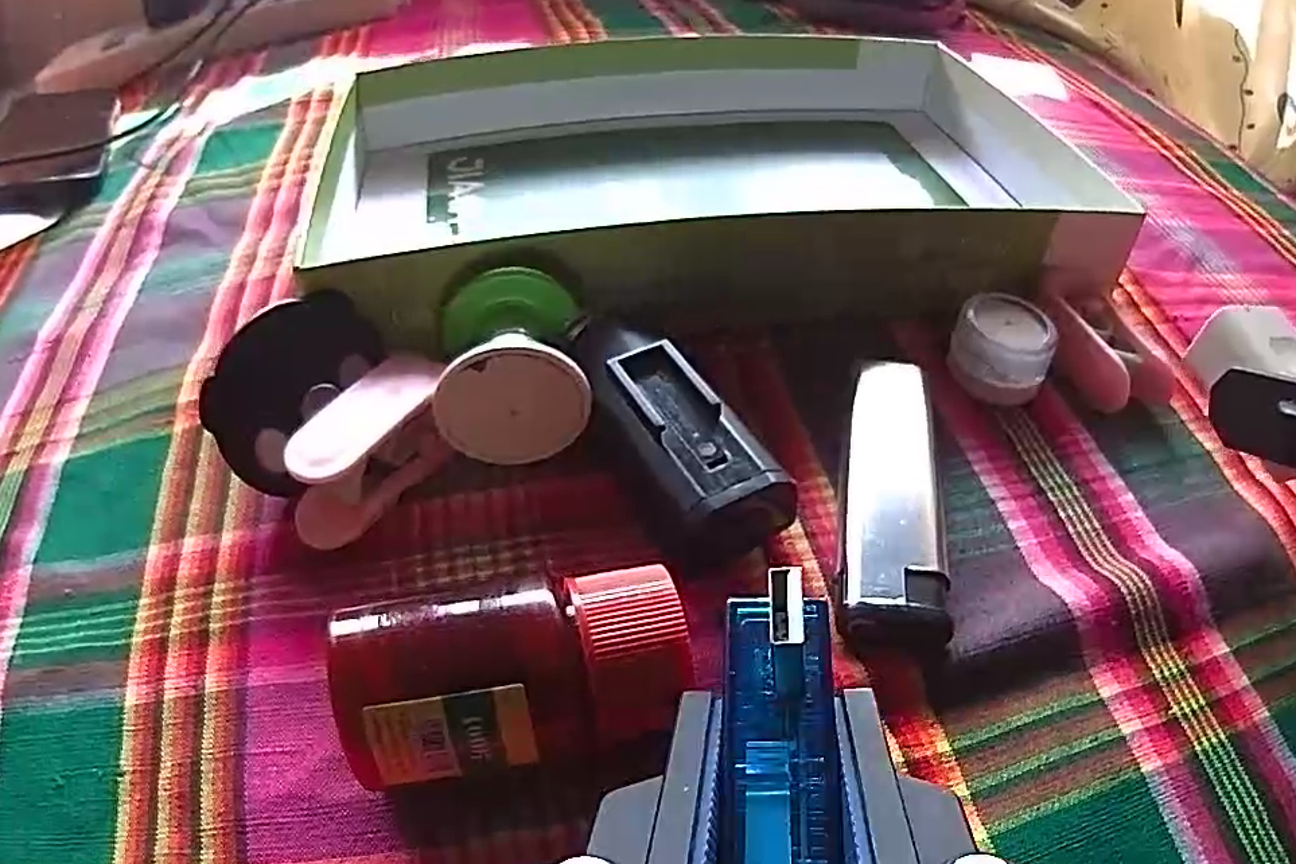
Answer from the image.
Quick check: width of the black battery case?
Approx. 26 millimeters

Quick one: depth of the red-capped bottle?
Approx. 116 millimeters

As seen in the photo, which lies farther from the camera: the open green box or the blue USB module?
The open green box

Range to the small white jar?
Approx. 202 millimeters

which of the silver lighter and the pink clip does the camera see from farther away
The silver lighter

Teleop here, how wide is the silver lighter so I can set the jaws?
Approx. 20 millimeters

